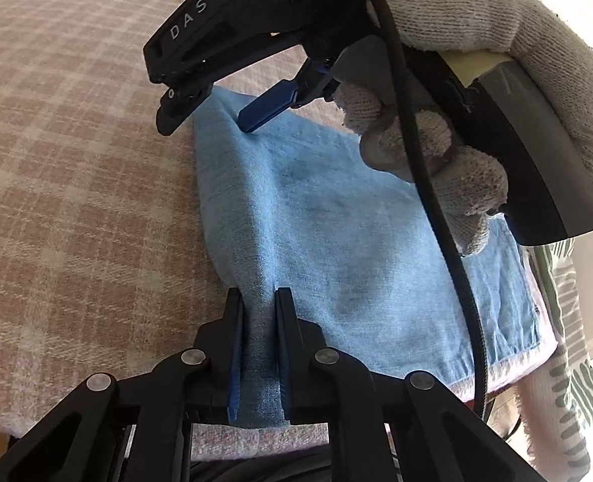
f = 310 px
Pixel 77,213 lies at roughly 0.122 m from the camera.
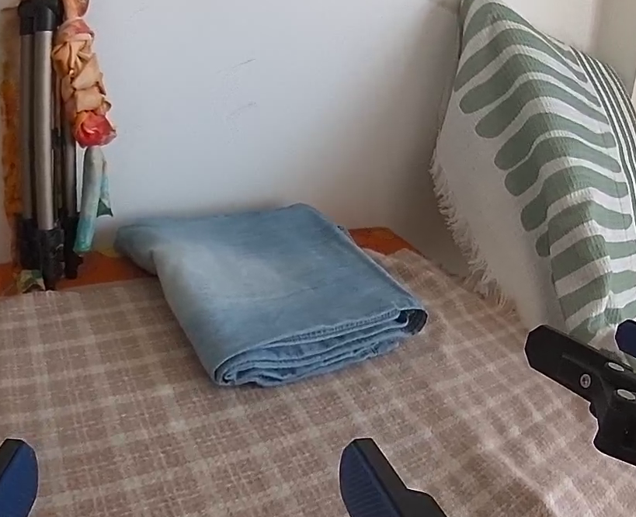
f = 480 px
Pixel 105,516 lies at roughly 0.239 m from the camera.
